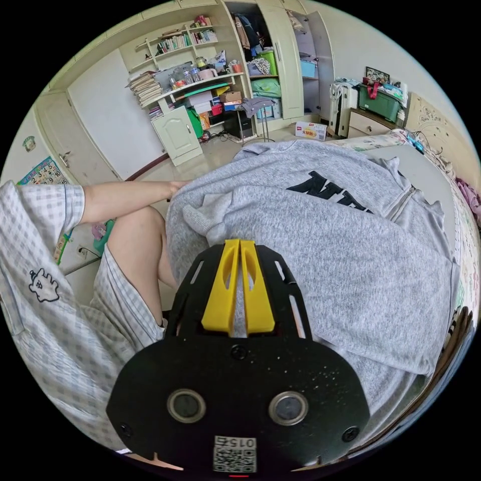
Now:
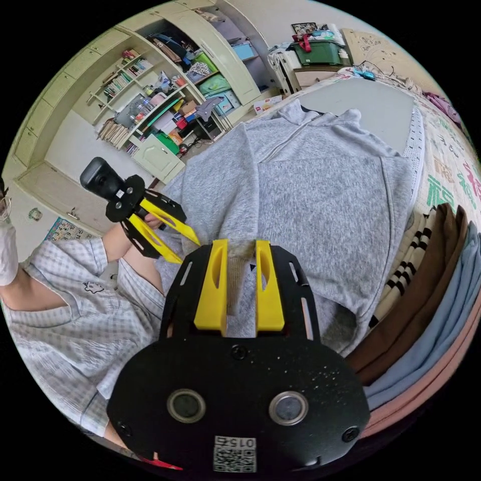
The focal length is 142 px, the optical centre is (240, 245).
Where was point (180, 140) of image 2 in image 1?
[207, 126]
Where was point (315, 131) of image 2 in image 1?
[417, 208]
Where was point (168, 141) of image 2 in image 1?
[195, 121]
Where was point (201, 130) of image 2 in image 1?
[233, 125]
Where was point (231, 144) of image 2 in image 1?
[336, 166]
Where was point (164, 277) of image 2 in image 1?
hidden
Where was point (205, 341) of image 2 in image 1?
on the gripper
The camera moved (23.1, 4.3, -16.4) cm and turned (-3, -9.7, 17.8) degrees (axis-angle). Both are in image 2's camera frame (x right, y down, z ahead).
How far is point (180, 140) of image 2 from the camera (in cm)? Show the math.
Same point in image 1: (207, 126)
Lens distortion: too large to triangulate
Estimated depth ≈ 176.0 cm
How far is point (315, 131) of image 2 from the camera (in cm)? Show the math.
Same point in image 1: (417, 208)
Lens distortion: too large to triangulate
Estimated depth ≈ 25.0 cm
